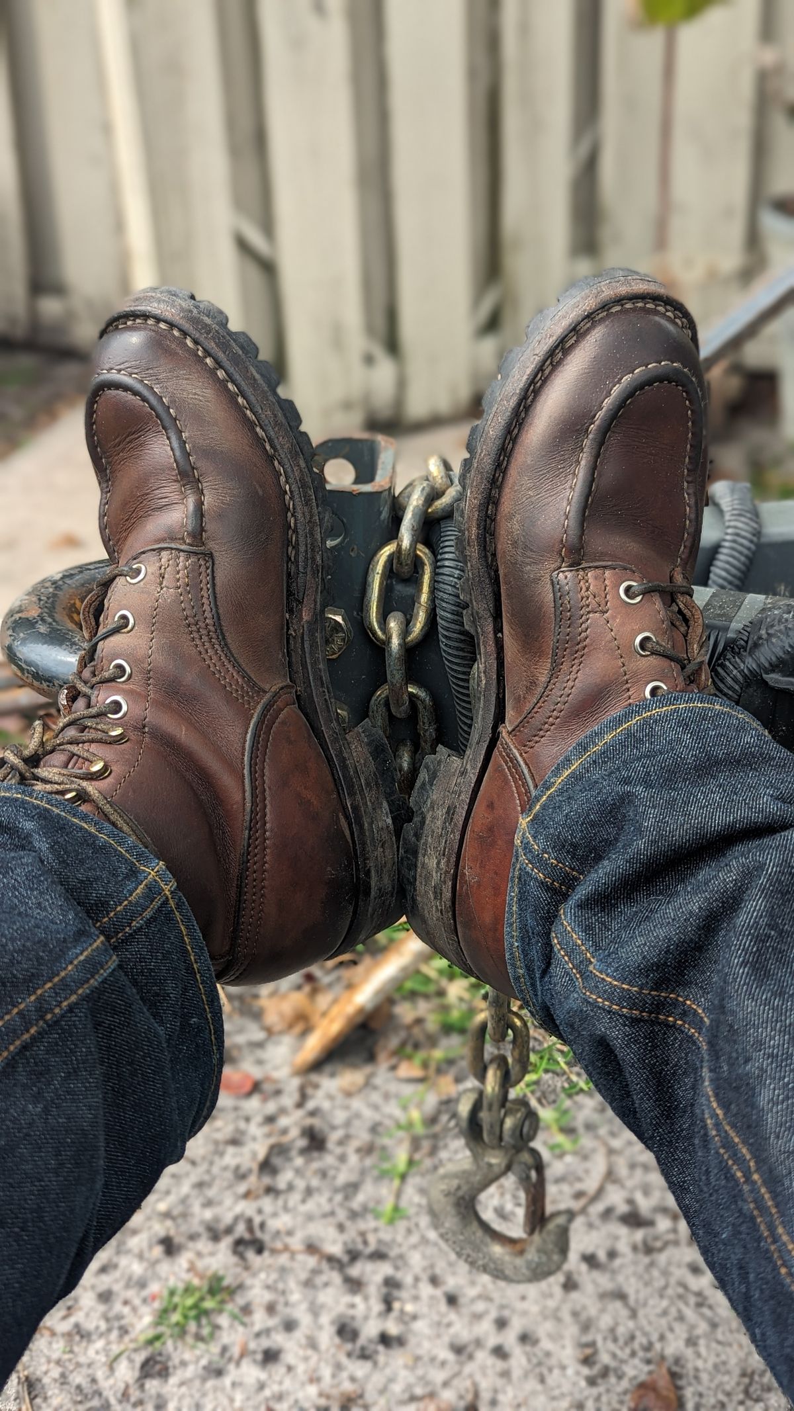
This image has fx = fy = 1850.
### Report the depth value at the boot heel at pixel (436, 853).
Approximately 68 centimeters

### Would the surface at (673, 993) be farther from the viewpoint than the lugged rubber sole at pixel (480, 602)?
No

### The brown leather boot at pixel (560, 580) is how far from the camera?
Approximately 67 centimeters

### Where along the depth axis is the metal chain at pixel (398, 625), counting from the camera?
Approximately 68 centimeters

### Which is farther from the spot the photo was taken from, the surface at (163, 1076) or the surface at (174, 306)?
The surface at (174, 306)

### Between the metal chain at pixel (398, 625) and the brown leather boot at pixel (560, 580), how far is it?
Approximately 6 centimeters

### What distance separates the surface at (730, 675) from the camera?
Approximately 67 centimeters

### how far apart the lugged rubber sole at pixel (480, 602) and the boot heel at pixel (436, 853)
Approximately 9 centimeters

